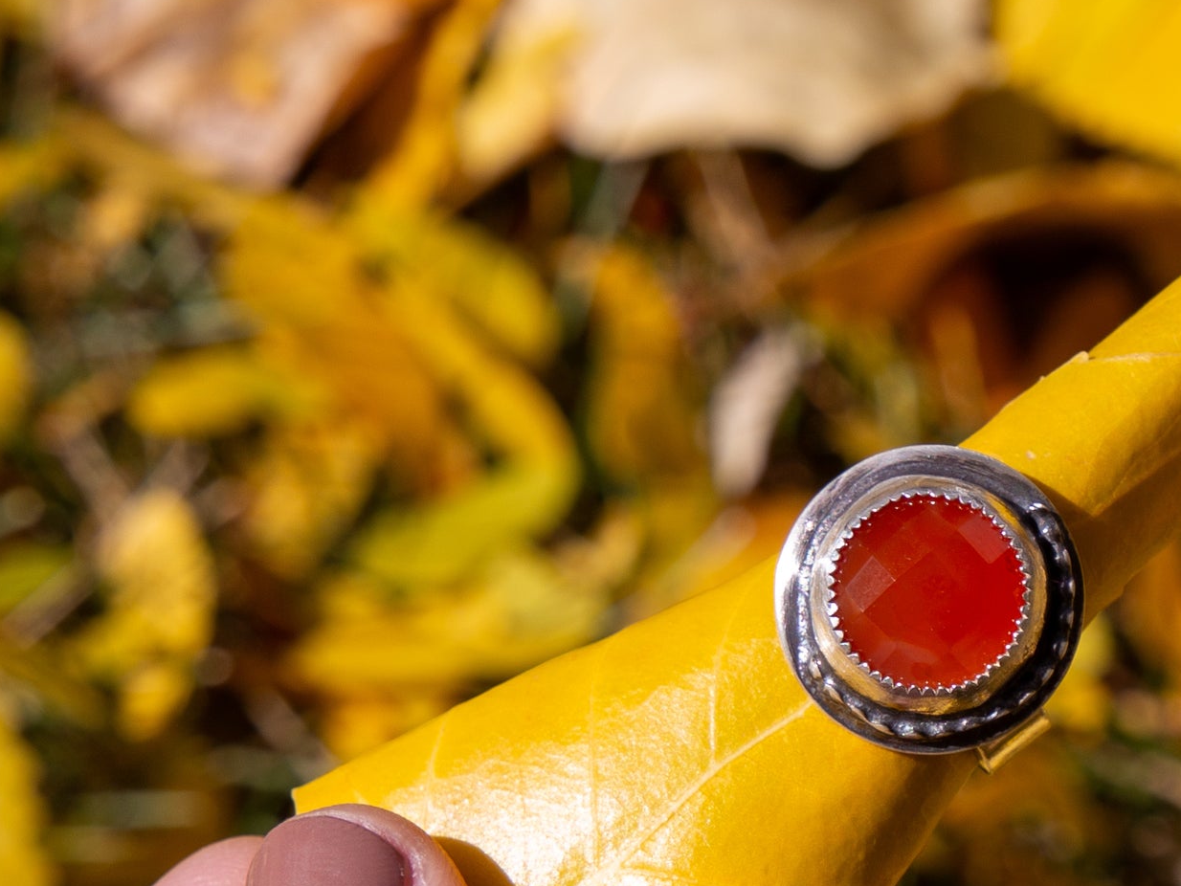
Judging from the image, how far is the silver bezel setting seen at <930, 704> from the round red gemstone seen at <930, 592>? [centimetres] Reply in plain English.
The actual distance between the silver bezel setting seen at <930, 704> and the round red gemstone seen at <930, 592> is close to 0.7 centimeters.

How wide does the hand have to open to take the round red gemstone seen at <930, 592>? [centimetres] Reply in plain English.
The estimated width of the round red gemstone seen at <930, 592> is 1.3 centimeters.

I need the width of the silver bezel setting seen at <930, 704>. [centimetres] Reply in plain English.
The real-world width of the silver bezel setting seen at <930, 704> is close to 2.0 centimeters.

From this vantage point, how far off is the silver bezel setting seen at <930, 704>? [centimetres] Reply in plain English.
The depth of the silver bezel setting seen at <930, 704> is 21.7 centimeters.

